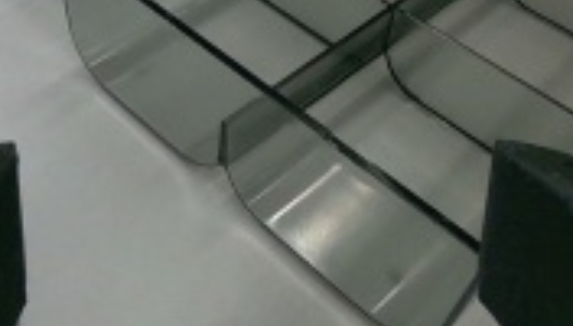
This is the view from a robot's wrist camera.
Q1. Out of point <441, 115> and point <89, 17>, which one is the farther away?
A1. point <441, 115>

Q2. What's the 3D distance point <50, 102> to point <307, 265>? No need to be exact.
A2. 8 centimetres

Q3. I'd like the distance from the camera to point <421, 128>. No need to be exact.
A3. 19 centimetres

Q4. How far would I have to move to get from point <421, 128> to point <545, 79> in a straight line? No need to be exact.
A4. 4 centimetres

